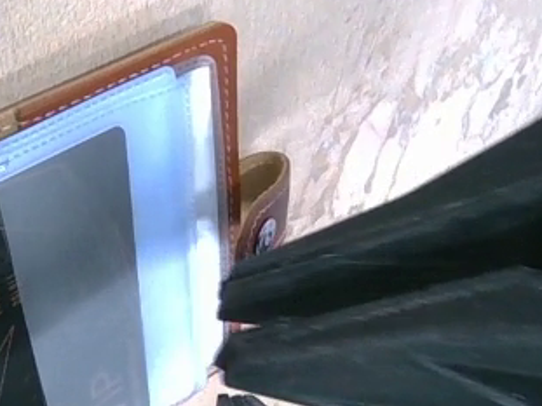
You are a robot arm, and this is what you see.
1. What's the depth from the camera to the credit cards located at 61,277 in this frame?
159 mm, roughly.
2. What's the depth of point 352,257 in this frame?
154 mm, roughly.
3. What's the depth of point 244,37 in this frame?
201 mm, roughly.
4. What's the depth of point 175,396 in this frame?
210 mm, roughly.
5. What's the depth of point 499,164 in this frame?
150 mm, roughly.
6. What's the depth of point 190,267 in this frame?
198 mm, roughly.
